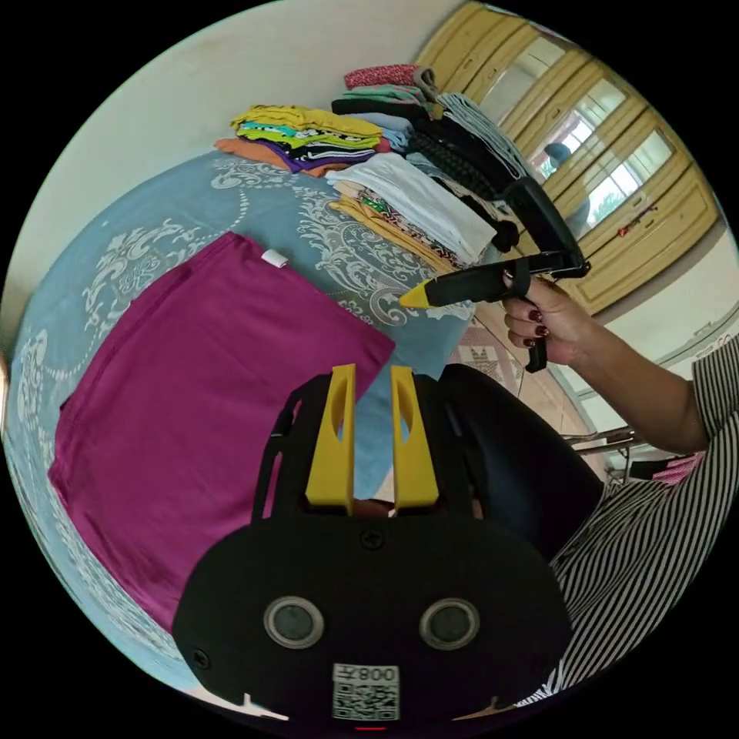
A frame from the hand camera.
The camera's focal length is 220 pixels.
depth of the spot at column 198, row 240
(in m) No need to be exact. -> Around 0.33 metres.
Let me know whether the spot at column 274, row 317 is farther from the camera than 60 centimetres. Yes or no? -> No.
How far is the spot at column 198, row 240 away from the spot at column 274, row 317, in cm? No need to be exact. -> Around 31 centimetres.
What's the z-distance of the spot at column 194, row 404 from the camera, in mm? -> Around 242 millimetres.
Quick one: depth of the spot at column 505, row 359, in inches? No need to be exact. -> Around 58 inches.
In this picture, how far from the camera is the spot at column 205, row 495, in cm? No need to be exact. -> Around 21 centimetres.
